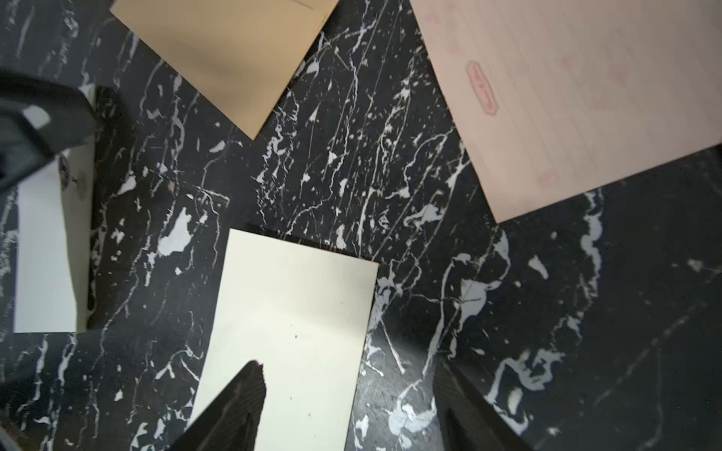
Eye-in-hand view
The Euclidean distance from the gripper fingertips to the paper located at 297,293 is 0.08 m.
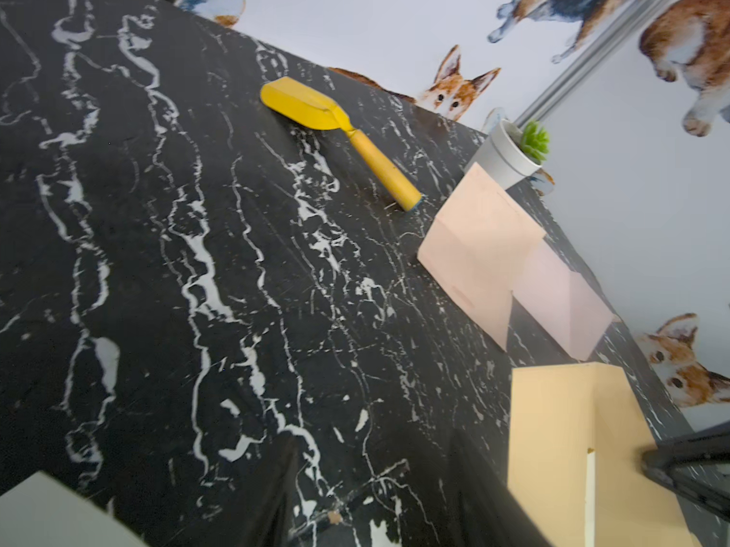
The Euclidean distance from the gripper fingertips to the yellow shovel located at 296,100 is 0.32 m.
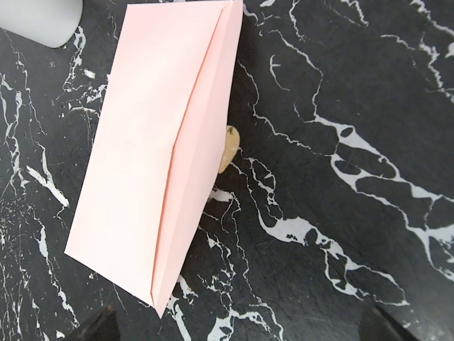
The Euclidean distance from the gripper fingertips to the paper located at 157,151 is 0.14 m.
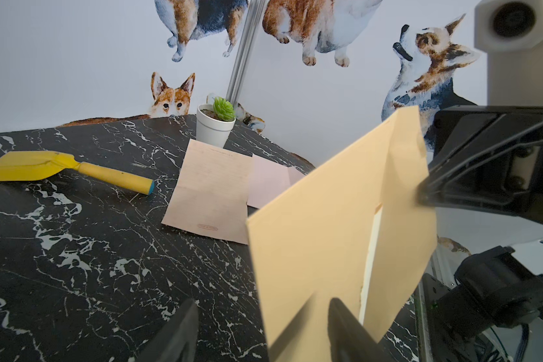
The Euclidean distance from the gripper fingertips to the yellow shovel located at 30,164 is 0.38 m.
